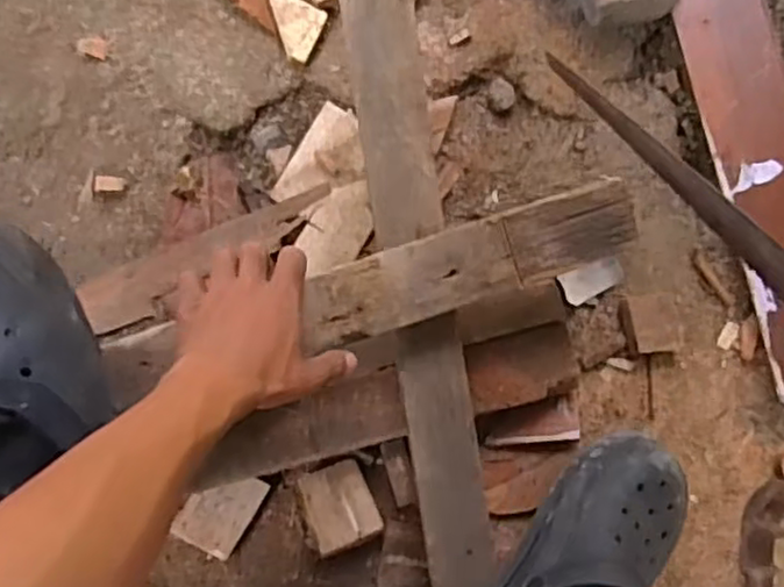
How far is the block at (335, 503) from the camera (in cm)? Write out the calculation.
Endpoints: (322, 468), (353, 549)
Actual size ≈ 7.7 cm
Size in pixels = √((353 − 322)² + (549 − 468)²) = 87 px
Focal length ≈ 790 px
Depth = focal length × actual size / size in pixels = 790 × 7.7 / 87 = 69.9 cm
